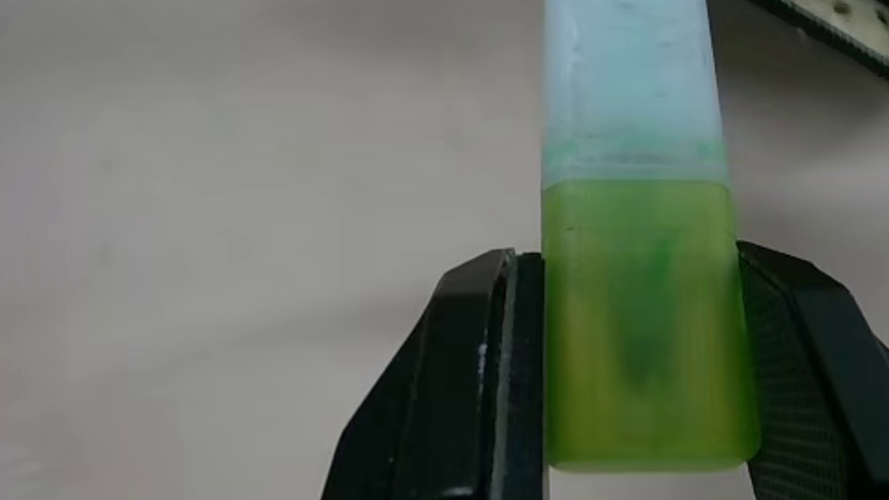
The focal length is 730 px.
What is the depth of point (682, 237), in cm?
8.9
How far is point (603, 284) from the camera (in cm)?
8.6
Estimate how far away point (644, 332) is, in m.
0.083
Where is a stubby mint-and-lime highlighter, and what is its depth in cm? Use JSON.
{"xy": [647, 358], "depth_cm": 8.2}
